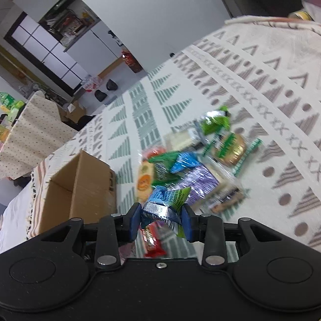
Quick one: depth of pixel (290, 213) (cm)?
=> It's 17.2 centimetres away.
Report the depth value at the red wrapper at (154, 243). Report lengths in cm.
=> Looks like 25.1 centimetres.
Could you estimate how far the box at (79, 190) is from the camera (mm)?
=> Roughly 289 millimetres.
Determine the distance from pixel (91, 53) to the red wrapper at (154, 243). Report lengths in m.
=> Roughly 2.753 metres.
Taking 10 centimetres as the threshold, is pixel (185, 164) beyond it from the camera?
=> yes
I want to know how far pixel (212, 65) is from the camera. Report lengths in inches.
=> The camera is 16.1 inches from pixel (212, 65).
